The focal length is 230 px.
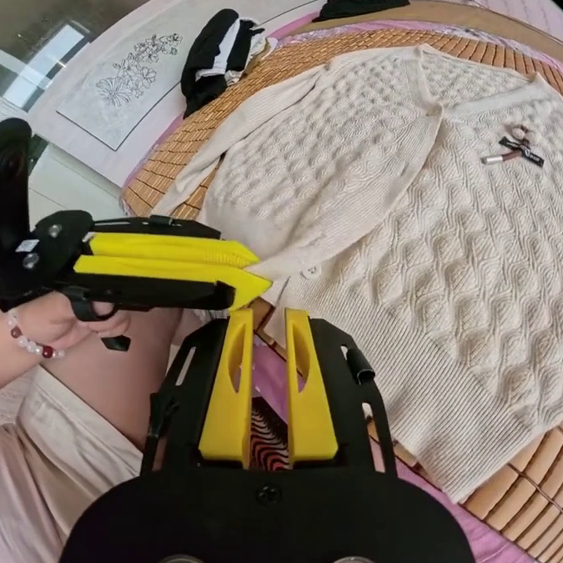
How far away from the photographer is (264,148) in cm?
33.8

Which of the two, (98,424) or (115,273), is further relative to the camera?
(98,424)

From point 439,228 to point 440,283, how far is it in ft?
0.164

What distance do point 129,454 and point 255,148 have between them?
0.474 metres

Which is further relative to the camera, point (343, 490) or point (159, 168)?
point (159, 168)

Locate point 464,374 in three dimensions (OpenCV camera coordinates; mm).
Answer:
(132, 60, 128)

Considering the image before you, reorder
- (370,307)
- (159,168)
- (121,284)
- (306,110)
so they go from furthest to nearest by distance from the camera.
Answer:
(159,168)
(306,110)
(370,307)
(121,284)

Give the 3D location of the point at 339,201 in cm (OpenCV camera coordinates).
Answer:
(5.8, -8.2, 23.0)

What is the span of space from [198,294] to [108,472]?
0.836 ft

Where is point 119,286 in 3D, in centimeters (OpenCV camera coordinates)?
(-9.0, 0.0, 11.3)

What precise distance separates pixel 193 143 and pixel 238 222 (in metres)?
0.453

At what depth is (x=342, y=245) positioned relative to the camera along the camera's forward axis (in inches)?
8.24

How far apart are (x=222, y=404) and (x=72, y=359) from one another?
31.8cm

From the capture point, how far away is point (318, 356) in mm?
87

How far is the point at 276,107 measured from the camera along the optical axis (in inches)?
14.24

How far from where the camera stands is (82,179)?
0.841 m

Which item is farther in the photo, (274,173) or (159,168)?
(159,168)

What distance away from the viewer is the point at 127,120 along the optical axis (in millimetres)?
755

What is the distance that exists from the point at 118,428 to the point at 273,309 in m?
0.253

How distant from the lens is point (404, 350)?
15.6 centimetres

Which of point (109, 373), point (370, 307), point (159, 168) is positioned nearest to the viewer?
point (370, 307)

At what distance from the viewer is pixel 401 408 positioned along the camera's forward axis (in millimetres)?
140

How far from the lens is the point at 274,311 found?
22.5 cm
